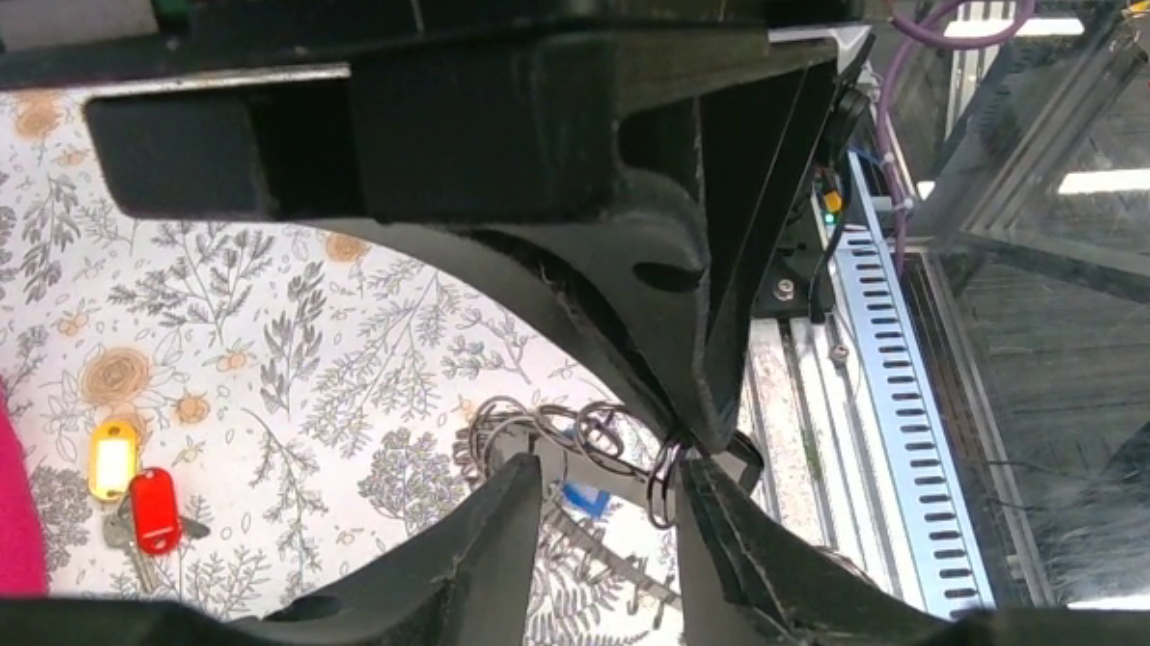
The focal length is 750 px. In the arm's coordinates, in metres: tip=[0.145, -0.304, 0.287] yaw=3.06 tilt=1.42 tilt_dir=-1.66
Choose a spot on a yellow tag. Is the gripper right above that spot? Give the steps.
Yellow tag: pixel (112, 444)
Spot straight below the gripper: (602, 472)
Error right in the picture ≈ -0.274 m
Error up in the picture ≈ 0.126 m
Picture right, in the arm's axes = (cos(yaw), sin(yaw)) = (cos(3.06), sin(3.06)) = (-0.997, 0.082)
Picture up, in the arm's axes = (-sin(yaw), cos(yaw)) = (-0.082, -0.997)
Move = error right · picture right + error up · picture up = -0.274 · (-0.997, 0.082) + 0.126 · (-0.082, -0.997) = (0.263, -0.148) m
Target = tip + move = (0.145, -0.304) + (0.263, -0.148) = (0.408, -0.452) m
Length of the move = √(0.263² + (-0.148)²) = 0.302 m
Lined up (within 0.02 m)? 0.302 ≥ 0.02, so no
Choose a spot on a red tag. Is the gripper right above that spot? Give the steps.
Red tag: pixel (157, 517)
Spot straight below the gripper: (602, 472)
Error right in the picture ≈ -0.237 m
Error up in the picture ≈ 0.084 m (measured parallel to the ground, though from here the point appears below the landing spot)
Picture right, in the arm's axes = (cos(yaw), sin(yaw)) = (cos(3.06), sin(3.06)) = (-0.997, 0.082)
Picture up, in the arm's axes = (-sin(yaw), cos(yaw)) = (-0.082, -0.997)
Move = error right · picture right + error up · picture up = -0.237 · (-0.997, 0.082) + 0.084 · (-0.082, -0.997) = (0.229, -0.103) m
Target = tip + move = (0.145, -0.304) + (0.229, -0.103) = (0.374, -0.407) m
Length of the move = √(0.229² + (-0.103)²) = 0.251 m
Lined up (within 0.02 m)? 0.251 ≥ 0.02, so no
